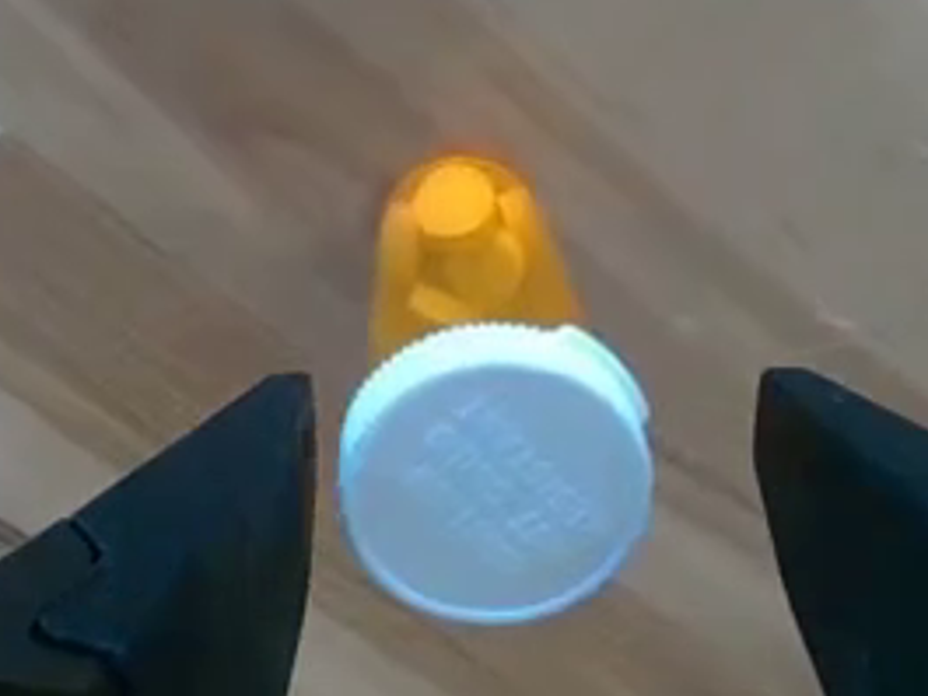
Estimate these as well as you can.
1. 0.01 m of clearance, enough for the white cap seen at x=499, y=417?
No.
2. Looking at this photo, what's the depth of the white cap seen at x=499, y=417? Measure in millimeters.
89 mm from the camera.
